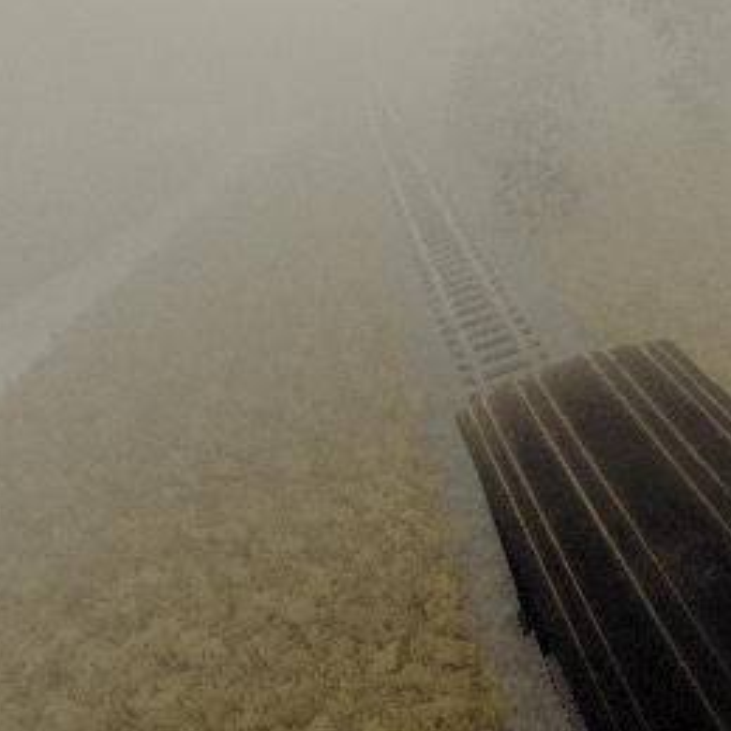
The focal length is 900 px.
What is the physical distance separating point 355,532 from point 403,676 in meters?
5.22

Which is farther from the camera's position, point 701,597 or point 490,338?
point 490,338

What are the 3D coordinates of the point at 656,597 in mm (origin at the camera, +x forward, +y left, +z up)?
(8328, -2853, -2276)

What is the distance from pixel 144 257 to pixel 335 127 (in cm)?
2018

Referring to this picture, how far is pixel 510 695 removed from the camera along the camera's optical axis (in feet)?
48.0

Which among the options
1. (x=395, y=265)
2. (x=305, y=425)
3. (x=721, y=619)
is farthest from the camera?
(x=395, y=265)

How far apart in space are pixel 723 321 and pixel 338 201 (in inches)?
1106

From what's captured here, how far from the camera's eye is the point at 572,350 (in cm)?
2511

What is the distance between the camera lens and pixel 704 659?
7.42 metres

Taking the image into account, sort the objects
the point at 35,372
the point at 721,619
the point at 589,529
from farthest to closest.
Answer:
the point at 35,372
the point at 589,529
the point at 721,619

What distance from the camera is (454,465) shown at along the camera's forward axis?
71.4 feet

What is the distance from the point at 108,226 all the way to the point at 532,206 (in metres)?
34.7

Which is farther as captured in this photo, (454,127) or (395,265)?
(454,127)

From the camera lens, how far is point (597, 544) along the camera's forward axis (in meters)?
9.42

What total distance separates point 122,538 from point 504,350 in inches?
456

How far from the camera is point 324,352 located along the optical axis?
3076 centimetres

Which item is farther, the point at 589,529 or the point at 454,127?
the point at 454,127

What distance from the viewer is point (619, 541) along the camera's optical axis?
30.4ft

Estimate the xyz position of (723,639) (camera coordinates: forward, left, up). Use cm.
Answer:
(750, -322, -246)

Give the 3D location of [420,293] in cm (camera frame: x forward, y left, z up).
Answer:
(3253, -209, 246)
